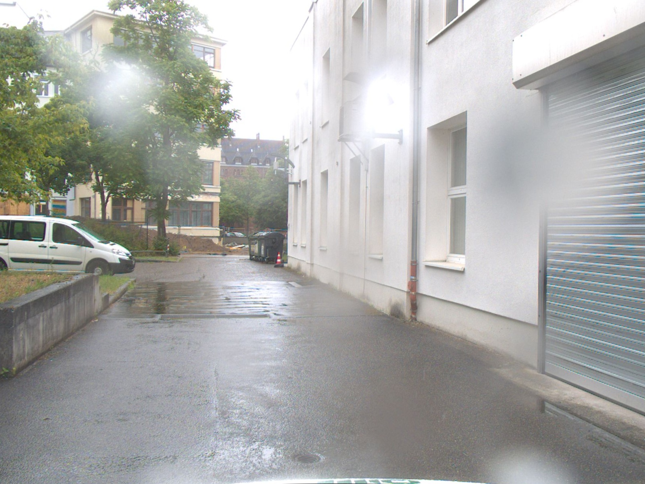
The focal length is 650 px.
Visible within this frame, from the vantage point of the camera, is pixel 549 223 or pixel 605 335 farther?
pixel 549 223

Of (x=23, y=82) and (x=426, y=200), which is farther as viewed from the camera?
(x=23, y=82)

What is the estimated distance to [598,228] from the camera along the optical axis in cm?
657

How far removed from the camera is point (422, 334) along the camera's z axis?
10414mm

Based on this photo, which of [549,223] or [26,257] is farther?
[26,257]

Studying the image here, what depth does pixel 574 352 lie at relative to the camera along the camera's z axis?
6.95 metres

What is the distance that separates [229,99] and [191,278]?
20956mm

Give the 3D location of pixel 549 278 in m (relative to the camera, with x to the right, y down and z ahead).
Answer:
(2.67, 0.41, 7.59)

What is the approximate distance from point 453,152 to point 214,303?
6.68 meters

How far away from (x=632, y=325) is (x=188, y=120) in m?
32.9

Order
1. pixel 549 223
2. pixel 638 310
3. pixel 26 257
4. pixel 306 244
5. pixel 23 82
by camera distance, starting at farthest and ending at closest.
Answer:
1. pixel 306 244
2. pixel 26 257
3. pixel 23 82
4. pixel 549 223
5. pixel 638 310

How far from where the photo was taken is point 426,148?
11536 mm

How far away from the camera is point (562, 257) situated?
721 centimetres

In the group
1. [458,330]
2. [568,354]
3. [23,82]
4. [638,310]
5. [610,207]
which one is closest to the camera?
[638,310]

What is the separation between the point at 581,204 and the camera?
6861mm

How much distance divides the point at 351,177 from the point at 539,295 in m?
9.40

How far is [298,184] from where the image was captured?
80.9 ft

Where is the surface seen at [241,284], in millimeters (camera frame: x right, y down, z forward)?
(-2391, 1190, 19309)

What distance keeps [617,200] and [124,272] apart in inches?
672

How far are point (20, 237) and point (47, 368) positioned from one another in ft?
46.8

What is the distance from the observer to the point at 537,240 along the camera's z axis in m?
7.74

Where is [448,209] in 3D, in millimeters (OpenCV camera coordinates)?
(2237, -543, 11520)

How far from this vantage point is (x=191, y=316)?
12572 millimetres
